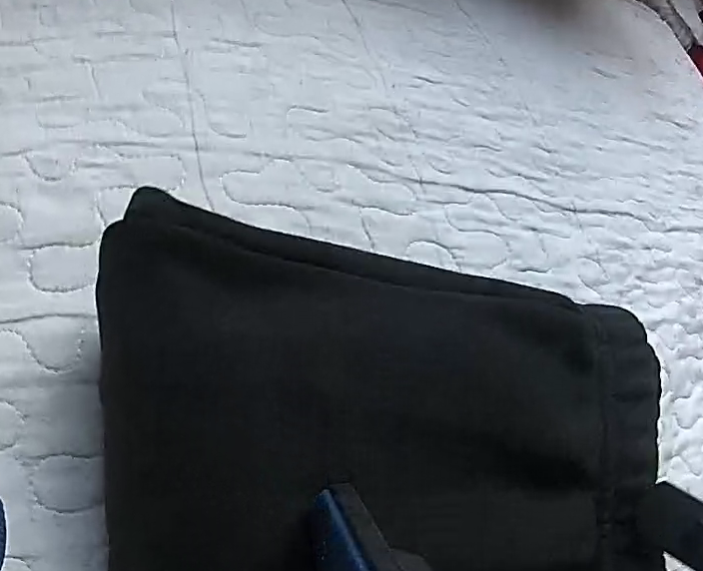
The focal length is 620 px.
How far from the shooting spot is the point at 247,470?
12.4 cm

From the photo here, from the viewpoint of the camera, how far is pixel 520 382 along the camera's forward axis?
158 millimetres

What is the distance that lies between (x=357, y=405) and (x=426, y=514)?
3.2 centimetres

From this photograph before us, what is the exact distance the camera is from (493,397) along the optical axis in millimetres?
153

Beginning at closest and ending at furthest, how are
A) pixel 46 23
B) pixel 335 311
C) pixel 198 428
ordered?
pixel 198 428 → pixel 335 311 → pixel 46 23

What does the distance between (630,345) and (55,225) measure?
0.613 feet

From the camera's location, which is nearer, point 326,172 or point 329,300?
point 329,300

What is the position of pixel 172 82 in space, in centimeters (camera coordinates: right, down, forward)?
(-6.7, -8.1, 22.7)

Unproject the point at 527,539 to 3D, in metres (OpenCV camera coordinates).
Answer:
(0.050, 0.063, 0.148)

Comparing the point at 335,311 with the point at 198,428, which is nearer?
the point at 198,428

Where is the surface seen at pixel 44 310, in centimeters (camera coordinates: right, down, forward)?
(-8.8, 0.7, 16.3)

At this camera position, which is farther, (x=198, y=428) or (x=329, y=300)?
(x=329, y=300)

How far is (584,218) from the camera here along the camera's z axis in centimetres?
30.3

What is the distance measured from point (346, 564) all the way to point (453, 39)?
30.5cm

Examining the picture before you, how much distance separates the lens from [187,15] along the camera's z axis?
253 mm

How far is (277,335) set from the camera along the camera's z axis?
13.6 cm

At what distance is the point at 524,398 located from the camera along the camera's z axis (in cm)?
15.7

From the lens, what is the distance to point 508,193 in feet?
0.93

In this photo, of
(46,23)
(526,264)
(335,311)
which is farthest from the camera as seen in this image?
(526,264)

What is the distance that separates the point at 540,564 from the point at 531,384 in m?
0.05

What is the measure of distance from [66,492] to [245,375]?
0.207 feet

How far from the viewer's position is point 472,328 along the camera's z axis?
158 millimetres

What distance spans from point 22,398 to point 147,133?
0.353 ft
